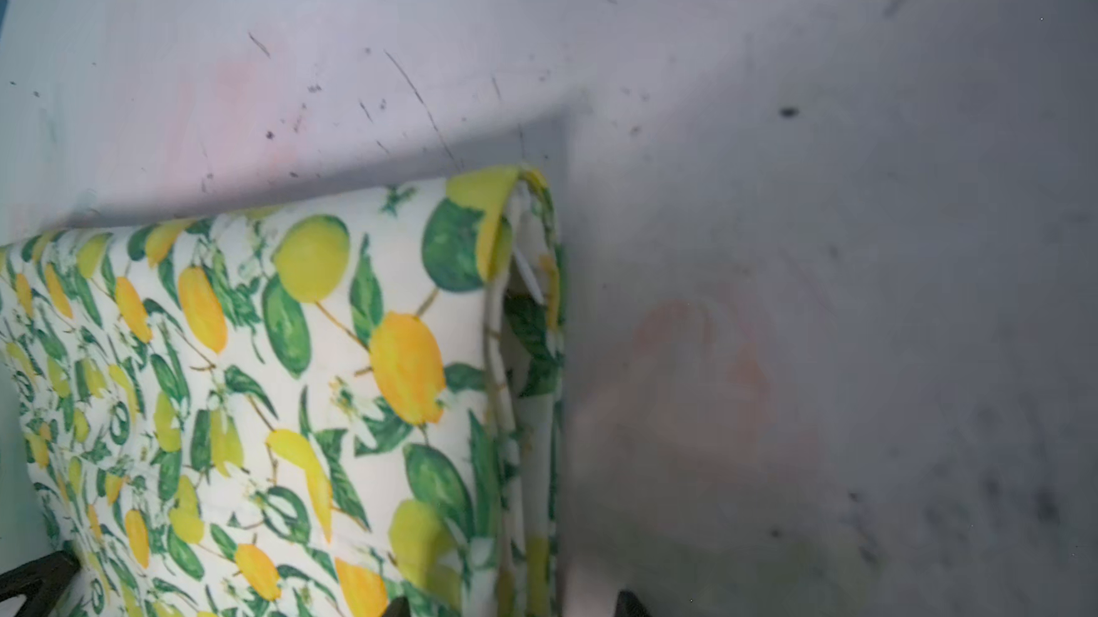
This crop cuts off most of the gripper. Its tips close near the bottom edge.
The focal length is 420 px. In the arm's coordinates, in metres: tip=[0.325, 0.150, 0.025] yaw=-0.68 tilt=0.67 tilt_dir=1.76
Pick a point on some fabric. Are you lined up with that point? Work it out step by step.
Fabric: at (286, 375)
Where the gripper would land if it went straight down: (503, 609)
Error right in the image: about -0.058 m
Error up in the image: about 0.047 m
Image right, in the arm's axes = (cos(yaw), sin(yaw)) = (cos(-0.68), sin(-0.68)) = (0.778, -0.629)
Image up, in the arm's axes = (-sin(yaw), cos(yaw)) = (0.629, 0.778)
Move = error right * image right + error up * image up = -0.058 * (0.778, -0.629) + 0.047 * (0.629, 0.778) = (-0.016, 0.073) m
New position = tip + move = (0.325, 0.150) + (-0.016, 0.073) = (0.309, 0.223) m
Length of the move = sqrt((-0.016)^2 + 0.073^2) = 0.075 m
Lined up (within 0.02 m)? 0.075 >= 0.02, so no
